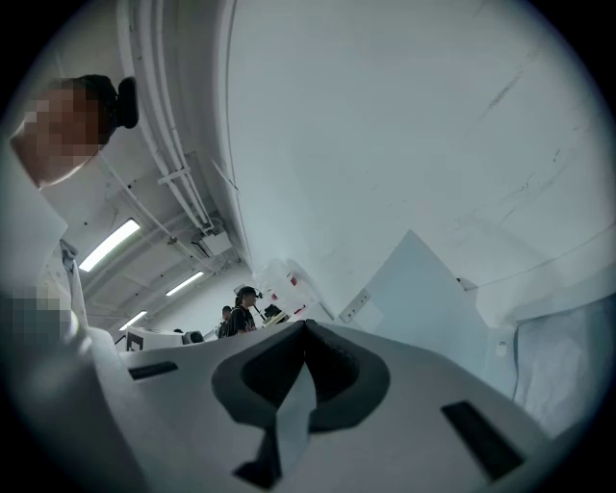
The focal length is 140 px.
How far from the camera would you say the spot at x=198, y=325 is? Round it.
The depth is 373 cm.

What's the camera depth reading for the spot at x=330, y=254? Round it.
About 67 cm from the camera.

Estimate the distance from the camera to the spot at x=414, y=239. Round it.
Roughly 33 cm from the viewpoint.

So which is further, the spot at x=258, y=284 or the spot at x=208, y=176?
The spot at x=208, y=176 is farther.

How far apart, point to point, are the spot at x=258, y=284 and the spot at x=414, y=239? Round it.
100 cm or so.

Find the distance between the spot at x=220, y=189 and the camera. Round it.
Roughly 187 cm from the viewpoint.

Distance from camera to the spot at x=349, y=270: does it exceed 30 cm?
yes

